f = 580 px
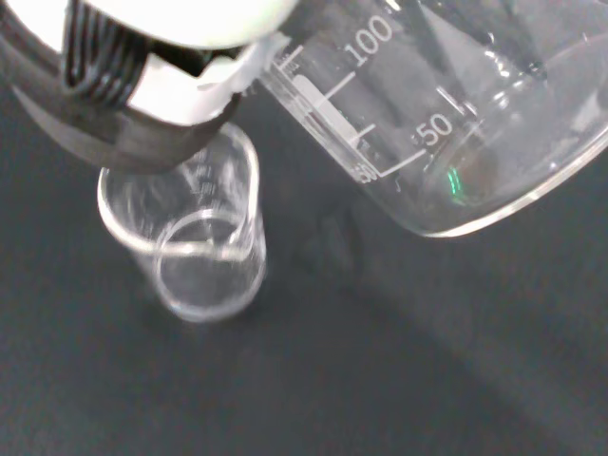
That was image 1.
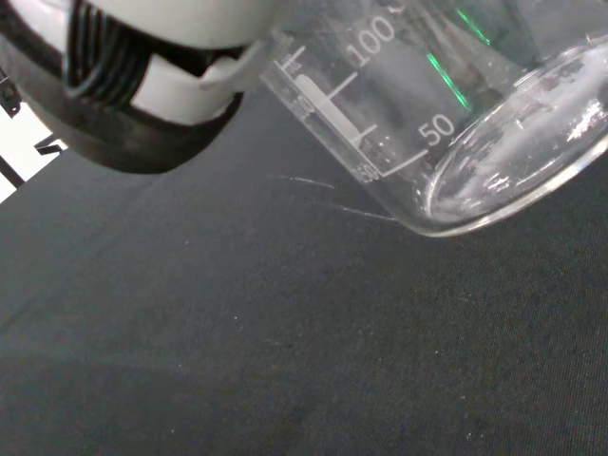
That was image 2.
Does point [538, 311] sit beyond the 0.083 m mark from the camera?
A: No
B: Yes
B
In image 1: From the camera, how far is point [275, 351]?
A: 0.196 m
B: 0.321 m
B
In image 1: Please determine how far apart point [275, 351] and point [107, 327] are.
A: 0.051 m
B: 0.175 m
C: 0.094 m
C
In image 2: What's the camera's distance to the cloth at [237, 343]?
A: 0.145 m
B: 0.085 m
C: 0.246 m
C
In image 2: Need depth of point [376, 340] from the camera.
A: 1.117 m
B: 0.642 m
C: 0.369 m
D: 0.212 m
D
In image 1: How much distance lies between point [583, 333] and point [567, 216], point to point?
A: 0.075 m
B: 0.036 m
A
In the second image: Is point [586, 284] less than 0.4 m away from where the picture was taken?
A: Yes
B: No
A
